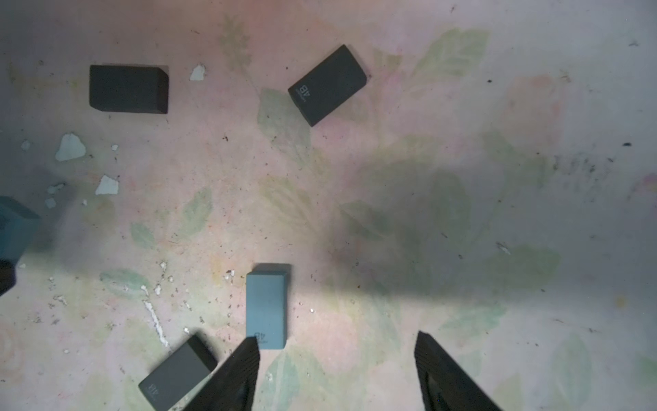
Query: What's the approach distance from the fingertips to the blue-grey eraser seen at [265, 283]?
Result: Approx. 1.9 in
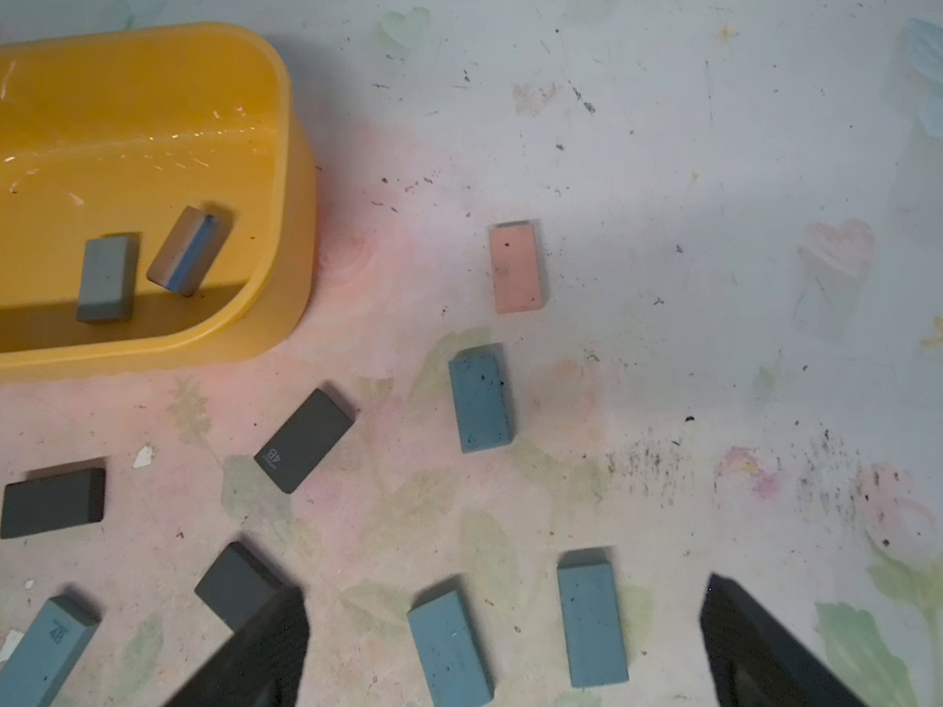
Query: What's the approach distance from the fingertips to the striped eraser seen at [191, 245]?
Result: Approx. 7.6 in
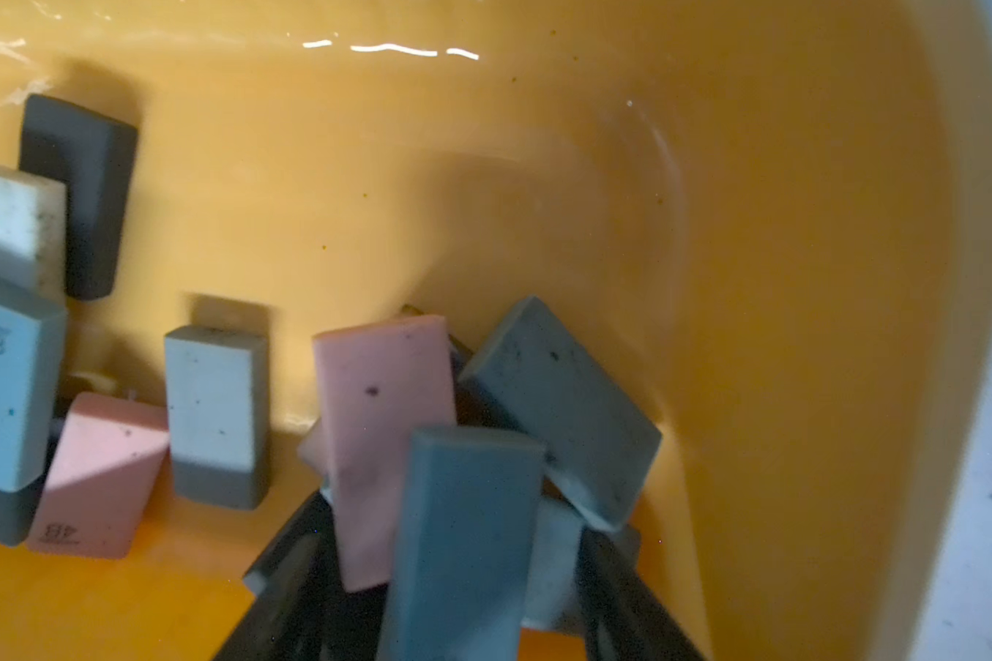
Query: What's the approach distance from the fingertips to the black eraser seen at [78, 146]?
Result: Approx. 2.3 in
